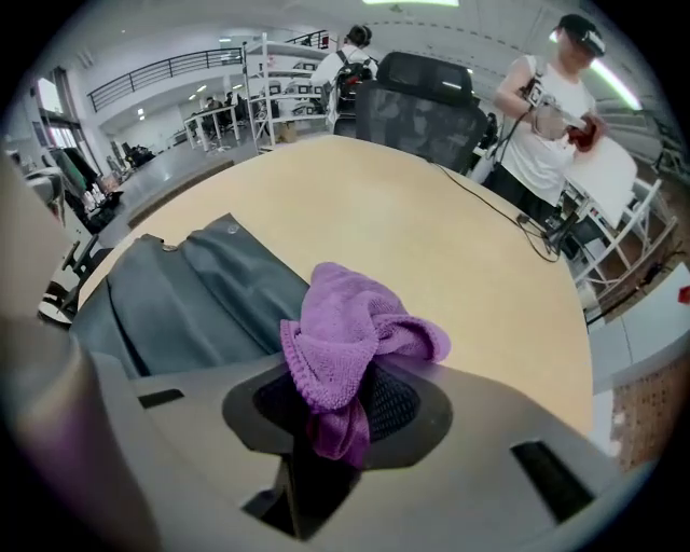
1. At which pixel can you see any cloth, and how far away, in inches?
(350, 318), 2.9 inches
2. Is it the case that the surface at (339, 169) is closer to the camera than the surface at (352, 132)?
yes
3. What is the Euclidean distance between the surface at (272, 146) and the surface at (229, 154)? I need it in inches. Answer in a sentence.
The actual distance between the surface at (272, 146) and the surface at (229, 154) is close to 37.8 inches.
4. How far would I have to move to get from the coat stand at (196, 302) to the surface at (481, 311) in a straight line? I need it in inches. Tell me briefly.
I can't find the coat stand in this picture.
